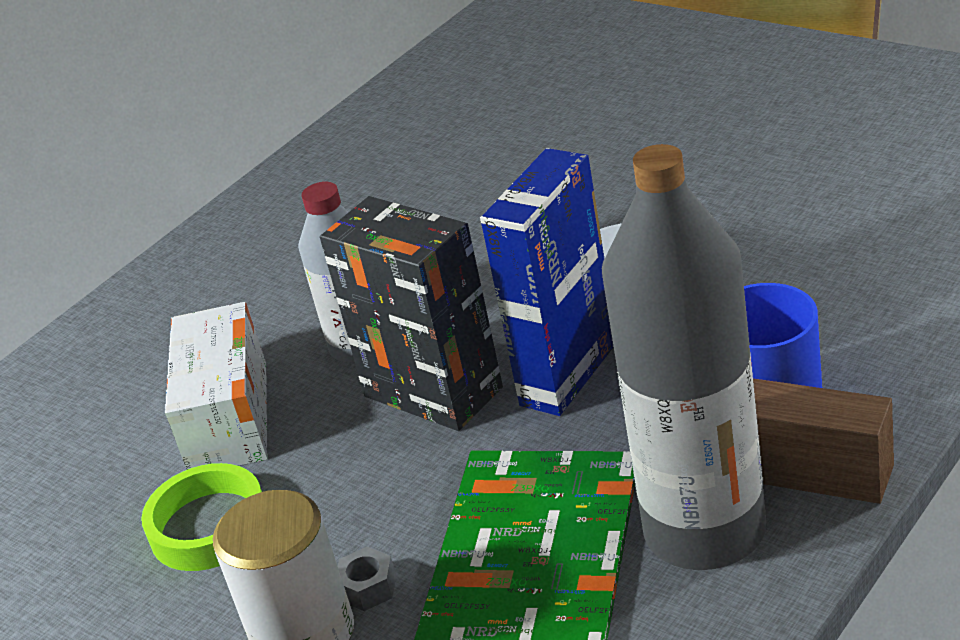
How far into the scene is the nut at (x=372, y=586), counting from the camera?
Options: 215.2 centimetres | 114.4 centimetres
114.4 centimetres
The can at (x=282, y=569) closer than 300 centimetres to the lens?
Options: No | Yes
Yes
How much distance lies between pixel (x=676, y=382) and the box at (x=550, y=279), point to point?
Options: 5.3 centimetres | 10.8 centimetres | 22.3 centimetres | 2.6 centimetres
22.3 centimetres
Find out if the box at (x=550, y=279) is farther than 200 centimetres from the camera
Options: Yes | No
No
Compare the depth of pixel (x=683, y=481) and pixel (x=377, y=317); which is closer to the camera?
Options: pixel (x=377, y=317) | pixel (x=683, y=481)
pixel (x=683, y=481)
Which is the closer of the two, pixel (x=187, y=27) or pixel (x=76, y=569)?
Options: pixel (x=187, y=27) | pixel (x=76, y=569)
pixel (x=76, y=569)
How far from the camera would you say pixel (x=241, y=347) is?
Options: 260.0 centimetres | 66.8 centimetres | 131.7 centimetres | 33.8 centimetres
131.7 centimetres
camera to pixel (x=676, y=382) distance pls
Options: 53.3 centimetres | 198.1 centimetres | 102.8 centimetres | 381.8 centimetres
102.8 centimetres
